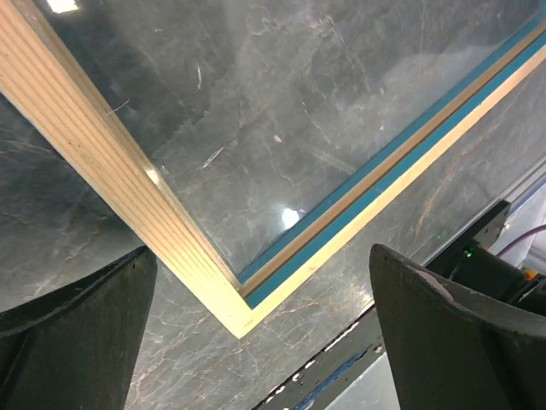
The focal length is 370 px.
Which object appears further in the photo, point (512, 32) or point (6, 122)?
point (512, 32)

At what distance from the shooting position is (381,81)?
0.200 meters

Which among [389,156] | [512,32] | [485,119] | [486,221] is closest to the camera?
[389,156]

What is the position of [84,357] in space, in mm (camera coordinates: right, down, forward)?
(-46, 37, 89)

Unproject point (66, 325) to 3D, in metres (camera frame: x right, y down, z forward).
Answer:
(-0.046, 0.027, 0.081)

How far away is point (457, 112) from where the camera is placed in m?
0.245

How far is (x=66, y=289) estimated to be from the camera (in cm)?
9.6

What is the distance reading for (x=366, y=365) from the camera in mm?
417

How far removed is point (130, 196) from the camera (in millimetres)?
131

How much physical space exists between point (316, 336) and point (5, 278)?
0.237 m

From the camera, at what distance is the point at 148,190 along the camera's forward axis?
0.133m

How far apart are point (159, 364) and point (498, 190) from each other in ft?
1.318

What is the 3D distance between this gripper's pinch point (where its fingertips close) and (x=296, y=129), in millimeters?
64

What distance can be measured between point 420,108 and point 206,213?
0.156 meters

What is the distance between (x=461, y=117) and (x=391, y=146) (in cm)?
5.5

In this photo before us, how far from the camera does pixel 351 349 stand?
14.50 inches

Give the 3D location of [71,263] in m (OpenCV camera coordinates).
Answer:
(-0.077, 0.022, 0.138)

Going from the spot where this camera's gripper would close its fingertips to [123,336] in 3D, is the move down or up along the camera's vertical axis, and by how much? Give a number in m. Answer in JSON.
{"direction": "down", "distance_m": 0.022}

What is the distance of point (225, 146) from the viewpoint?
0.515ft

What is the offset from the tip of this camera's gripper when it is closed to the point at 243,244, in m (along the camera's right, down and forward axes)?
(-0.011, 0.002, 0.045)

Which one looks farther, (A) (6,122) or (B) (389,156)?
(B) (389,156)

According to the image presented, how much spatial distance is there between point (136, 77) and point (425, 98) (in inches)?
7.20

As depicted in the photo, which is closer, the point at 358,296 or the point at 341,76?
the point at 341,76

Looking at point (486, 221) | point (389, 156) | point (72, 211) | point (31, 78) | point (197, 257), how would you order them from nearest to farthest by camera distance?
point (31, 78)
point (72, 211)
point (197, 257)
point (389, 156)
point (486, 221)

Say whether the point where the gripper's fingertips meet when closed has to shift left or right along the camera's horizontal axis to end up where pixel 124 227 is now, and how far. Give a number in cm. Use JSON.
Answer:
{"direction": "left", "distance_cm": 5.4}

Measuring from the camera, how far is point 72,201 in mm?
128

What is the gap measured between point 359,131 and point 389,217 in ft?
0.325
